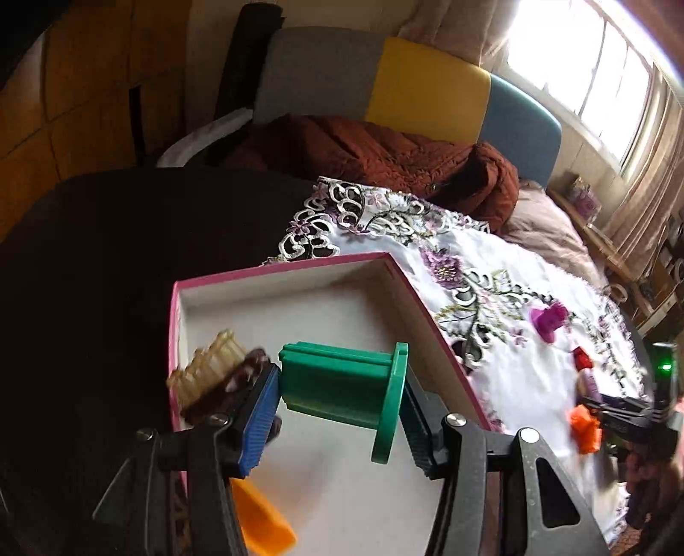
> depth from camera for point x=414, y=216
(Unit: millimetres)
332mm
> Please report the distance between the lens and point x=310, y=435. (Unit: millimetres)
154mm
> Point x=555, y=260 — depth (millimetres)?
468mm
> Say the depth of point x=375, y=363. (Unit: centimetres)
10.5cm
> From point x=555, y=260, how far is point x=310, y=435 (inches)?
25.8in
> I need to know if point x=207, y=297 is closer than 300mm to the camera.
yes
